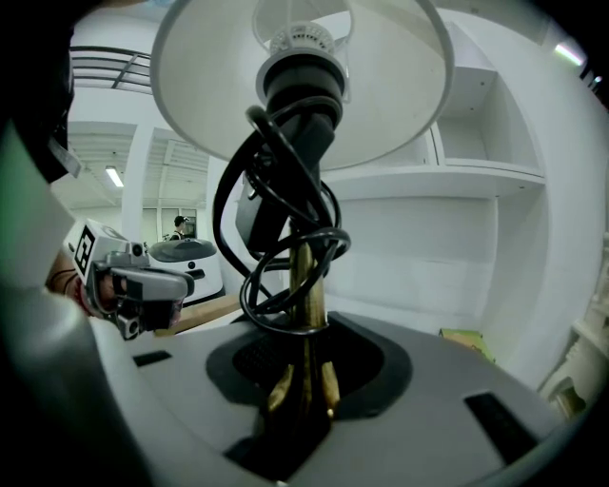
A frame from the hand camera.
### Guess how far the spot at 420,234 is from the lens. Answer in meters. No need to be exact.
roughly 0.42 meters

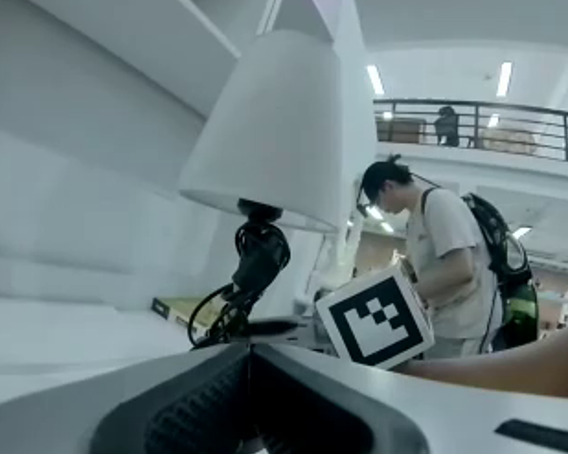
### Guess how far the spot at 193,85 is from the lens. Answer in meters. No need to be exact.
roughly 0.50 meters

